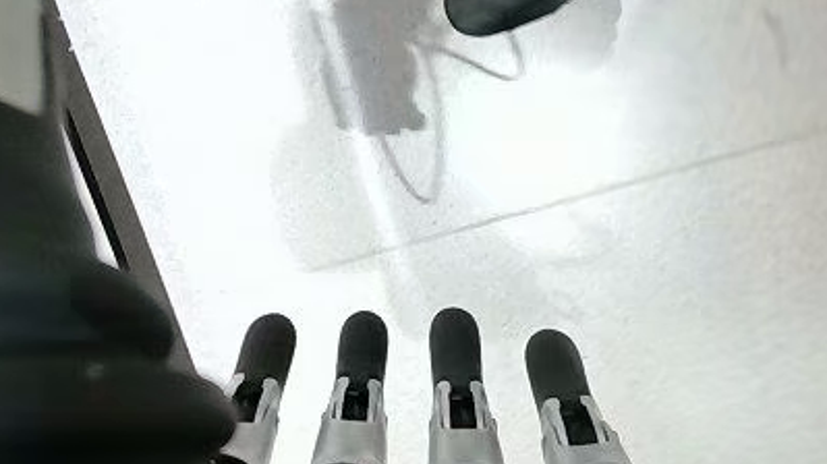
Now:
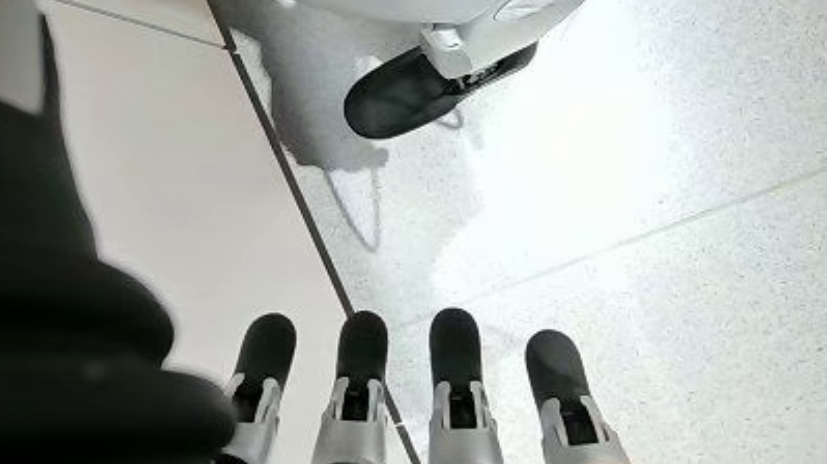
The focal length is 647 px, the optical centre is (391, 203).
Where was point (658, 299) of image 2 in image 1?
[451, 292]
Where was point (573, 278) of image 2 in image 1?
[376, 266]
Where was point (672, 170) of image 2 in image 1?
[471, 172]
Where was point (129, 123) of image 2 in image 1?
out of view
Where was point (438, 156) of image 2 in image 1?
[257, 138]
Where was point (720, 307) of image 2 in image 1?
[506, 304]
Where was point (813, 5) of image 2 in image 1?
[604, 27]
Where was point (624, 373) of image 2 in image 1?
[417, 359]
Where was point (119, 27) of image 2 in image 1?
out of view
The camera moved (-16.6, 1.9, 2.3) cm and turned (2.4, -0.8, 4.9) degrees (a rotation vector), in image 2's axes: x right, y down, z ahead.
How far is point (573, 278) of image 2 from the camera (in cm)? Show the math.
Same point in image 1: (376, 266)
Lens distortion: small
With the camera's turn undone = (376, 266) rotated by (-2.4, 0.8, -4.9) degrees = (392, 294)
Parallax in x = 392 - 573 = -181 px
Pixels from centre = 392 - 391 = 1 px
Depth = (focal length * move right - pixels from centre * move ahead) / parallax = (647 * (-16.6) - 1 * 2.3) / (-181) = (-10740.2 - 2.3) / (-181) = -10742.5 / (-181) = 59.4 cm
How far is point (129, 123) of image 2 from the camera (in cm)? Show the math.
Same point in image 1: out of view, so can't triangulate
Depth by eye ~ 33.5 cm
